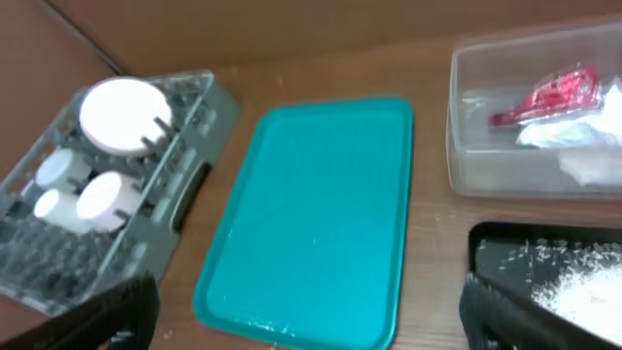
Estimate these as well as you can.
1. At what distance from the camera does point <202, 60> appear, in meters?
about 0.853 meters
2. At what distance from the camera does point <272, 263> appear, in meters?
about 0.478 meters
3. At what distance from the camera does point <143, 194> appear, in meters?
about 0.518 meters
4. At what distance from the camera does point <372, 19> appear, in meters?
about 0.632 meters
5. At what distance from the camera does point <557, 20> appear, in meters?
about 0.548 meters
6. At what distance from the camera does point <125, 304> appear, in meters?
about 0.078 meters
